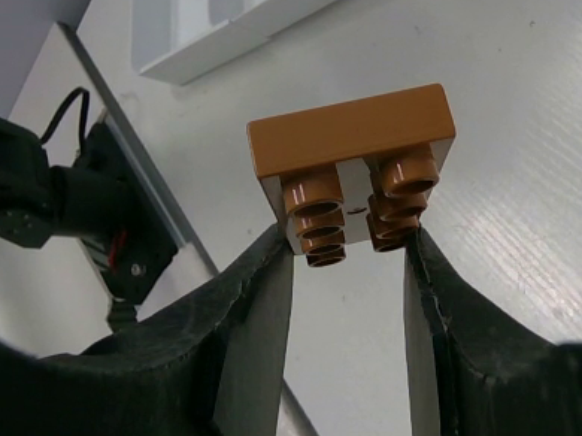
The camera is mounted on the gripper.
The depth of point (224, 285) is 4 inches.
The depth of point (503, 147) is 12 inches.
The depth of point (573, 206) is 11 inches.
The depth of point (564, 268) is 11 inches.
